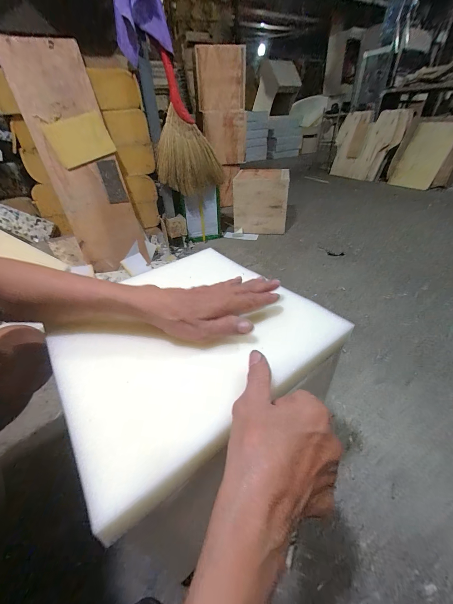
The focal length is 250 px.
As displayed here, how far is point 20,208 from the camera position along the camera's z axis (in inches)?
41.39

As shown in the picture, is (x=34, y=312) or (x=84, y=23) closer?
(x=34, y=312)

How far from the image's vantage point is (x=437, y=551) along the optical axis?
1.299 feet

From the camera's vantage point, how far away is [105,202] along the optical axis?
1015 millimetres

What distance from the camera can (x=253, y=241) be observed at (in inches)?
57.80

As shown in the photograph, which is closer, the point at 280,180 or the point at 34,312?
the point at 34,312

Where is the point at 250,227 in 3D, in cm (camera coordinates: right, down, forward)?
(14.9, -45.9, 152.2)

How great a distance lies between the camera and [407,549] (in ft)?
1.311

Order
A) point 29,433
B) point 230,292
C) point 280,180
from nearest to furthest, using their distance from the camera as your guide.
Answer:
1. point 230,292
2. point 29,433
3. point 280,180

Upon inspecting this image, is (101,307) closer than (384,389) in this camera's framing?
Yes

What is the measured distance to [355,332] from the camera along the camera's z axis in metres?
0.780

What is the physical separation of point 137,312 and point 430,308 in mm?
1007

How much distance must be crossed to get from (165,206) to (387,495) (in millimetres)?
1296

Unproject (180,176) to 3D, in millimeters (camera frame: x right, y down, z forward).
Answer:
(-213, -588, 1150)

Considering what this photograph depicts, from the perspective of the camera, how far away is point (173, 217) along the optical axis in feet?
4.148

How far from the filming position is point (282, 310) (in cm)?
33.9

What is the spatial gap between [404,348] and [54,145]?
54.10 inches

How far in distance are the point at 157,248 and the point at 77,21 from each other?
2.698 feet

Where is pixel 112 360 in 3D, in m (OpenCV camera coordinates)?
(-0.131, 0.067, 0.282)

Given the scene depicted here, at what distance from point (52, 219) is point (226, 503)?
128.1 centimetres

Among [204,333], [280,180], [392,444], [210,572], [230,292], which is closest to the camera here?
[210,572]

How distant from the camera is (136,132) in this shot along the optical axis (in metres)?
1.011

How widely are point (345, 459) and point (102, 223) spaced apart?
112.4 centimetres
